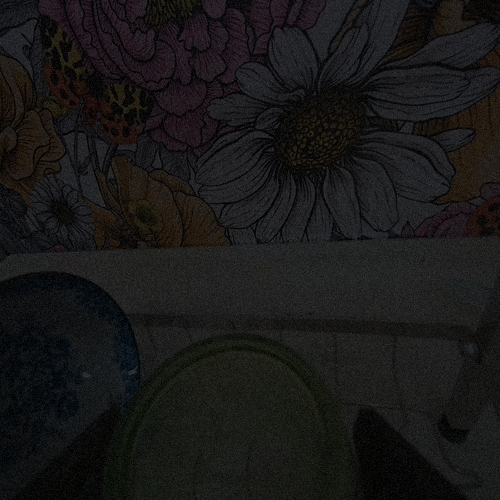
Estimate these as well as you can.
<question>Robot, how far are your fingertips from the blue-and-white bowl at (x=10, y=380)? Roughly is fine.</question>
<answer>Approx. 16 cm.</answer>
